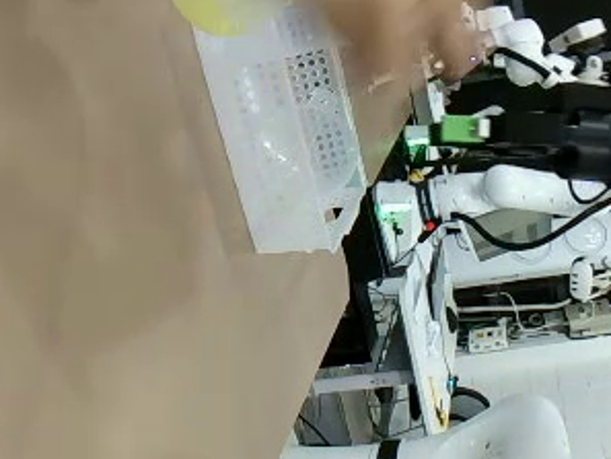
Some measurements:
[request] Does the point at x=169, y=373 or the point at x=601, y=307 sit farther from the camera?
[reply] the point at x=601, y=307
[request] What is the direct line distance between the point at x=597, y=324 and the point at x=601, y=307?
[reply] about 120 mm
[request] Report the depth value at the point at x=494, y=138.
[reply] about 629 mm
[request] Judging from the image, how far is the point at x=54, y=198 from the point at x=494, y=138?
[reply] about 384 mm
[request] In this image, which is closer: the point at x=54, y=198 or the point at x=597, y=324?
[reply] the point at x=54, y=198
